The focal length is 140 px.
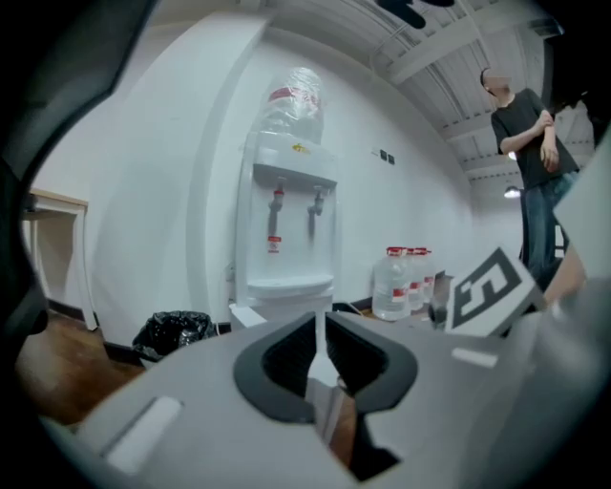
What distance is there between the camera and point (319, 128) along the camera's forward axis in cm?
44.7

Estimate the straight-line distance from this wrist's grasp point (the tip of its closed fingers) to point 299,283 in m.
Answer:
0.248

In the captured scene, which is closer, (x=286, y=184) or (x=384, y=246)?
(x=286, y=184)

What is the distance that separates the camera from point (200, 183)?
0.489 metres

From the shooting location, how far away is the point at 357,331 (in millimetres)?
73

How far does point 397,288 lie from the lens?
0.827 m

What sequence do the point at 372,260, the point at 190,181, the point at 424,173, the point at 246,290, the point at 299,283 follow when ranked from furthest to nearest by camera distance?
the point at 424,173
the point at 372,260
the point at 190,181
the point at 299,283
the point at 246,290

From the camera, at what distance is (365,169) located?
1033 millimetres

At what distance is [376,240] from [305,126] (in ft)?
3.099

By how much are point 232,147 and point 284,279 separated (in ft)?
2.440

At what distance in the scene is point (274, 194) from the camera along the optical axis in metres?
0.317

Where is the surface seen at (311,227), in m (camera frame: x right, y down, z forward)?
(0.010, -0.043, 0.410)

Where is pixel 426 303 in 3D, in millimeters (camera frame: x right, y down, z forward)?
(1035, 533, 996)

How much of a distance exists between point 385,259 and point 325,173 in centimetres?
83.4

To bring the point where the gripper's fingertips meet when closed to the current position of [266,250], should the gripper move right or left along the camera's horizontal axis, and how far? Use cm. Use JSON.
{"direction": "left", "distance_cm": 11.3}

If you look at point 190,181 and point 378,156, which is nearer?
point 190,181

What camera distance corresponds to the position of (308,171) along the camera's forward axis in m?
0.363

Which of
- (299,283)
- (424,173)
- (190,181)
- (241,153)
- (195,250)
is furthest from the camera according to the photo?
(424,173)

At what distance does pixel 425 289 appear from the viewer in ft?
3.200

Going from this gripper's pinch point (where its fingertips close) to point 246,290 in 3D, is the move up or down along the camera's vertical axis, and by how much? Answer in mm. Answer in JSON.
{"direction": "down", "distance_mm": 58}

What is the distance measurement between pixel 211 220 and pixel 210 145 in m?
0.351

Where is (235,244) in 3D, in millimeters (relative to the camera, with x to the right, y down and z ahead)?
(-163, 3, 301)

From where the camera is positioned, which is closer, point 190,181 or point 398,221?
point 190,181

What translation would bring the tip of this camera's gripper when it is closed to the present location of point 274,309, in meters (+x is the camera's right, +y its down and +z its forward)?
(-0.094, 0.118, 0.231)

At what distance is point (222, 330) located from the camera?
60.9 centimetres

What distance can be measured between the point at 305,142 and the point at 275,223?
0.242m

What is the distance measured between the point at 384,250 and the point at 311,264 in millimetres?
940
